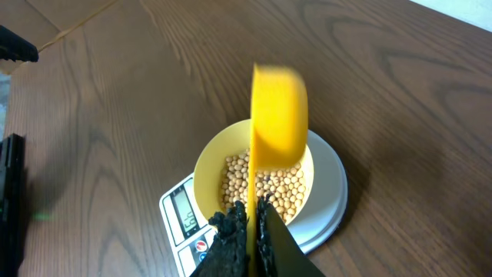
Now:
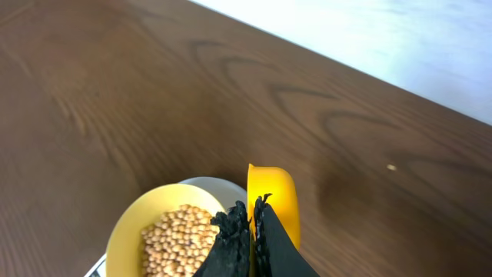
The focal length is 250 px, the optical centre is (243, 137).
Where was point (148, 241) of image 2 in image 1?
[230, 169]
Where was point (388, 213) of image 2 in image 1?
out of view
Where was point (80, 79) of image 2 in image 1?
[193, 30]
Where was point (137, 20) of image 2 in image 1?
out of view
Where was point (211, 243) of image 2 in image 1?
[287, 183]
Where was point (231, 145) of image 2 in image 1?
[323, 104]
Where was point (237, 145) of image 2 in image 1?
[330, 104]
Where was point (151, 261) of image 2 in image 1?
[230, 185]
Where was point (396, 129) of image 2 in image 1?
out of view
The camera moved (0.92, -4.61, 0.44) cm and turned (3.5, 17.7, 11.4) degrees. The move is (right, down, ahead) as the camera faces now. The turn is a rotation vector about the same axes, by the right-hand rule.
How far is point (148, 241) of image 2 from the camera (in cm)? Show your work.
Same point in image 1: (230, 169)
Lens distortion: small
Without the rotation = (230, 169) rotated by (-3.5, -17.7, -11.4) degrees = (158, 197)
Shift in y = 197 - 241 = -44 px
Pixels from centre = 197 - 137 = 60 px
Depth = (focal length * move down - pixels from centre * move ahead) / shift = (250 * (-4.61) - 60 * 0.44) / (-44) = (-1152.5 - 26.4) / (-44) = -1178.9 / (-44) = 26.8 cm
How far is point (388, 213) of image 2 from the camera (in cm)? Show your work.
Same point in image 1: out of view, so can't triangulate
Estimated depth: about 28.2 cm
